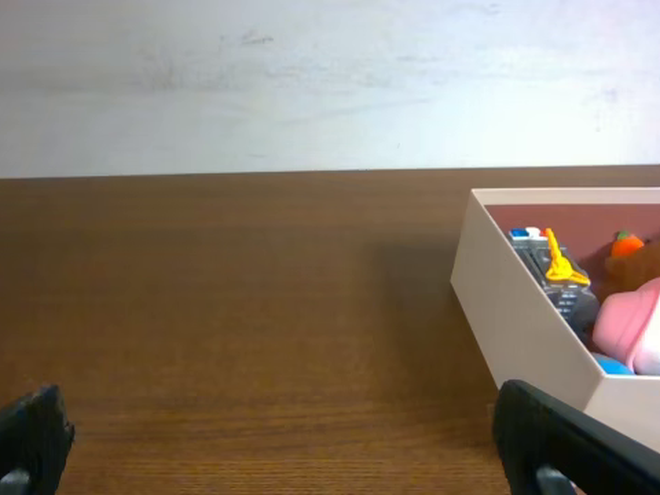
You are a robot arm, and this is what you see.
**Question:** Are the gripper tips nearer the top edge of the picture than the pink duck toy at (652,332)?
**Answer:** no

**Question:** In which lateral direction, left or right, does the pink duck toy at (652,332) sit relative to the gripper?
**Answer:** right

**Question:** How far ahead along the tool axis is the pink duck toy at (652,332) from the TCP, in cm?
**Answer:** 13.0 cm

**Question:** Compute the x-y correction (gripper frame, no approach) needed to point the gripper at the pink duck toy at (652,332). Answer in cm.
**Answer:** 20.3 cm to the right, then 7.7 cm down

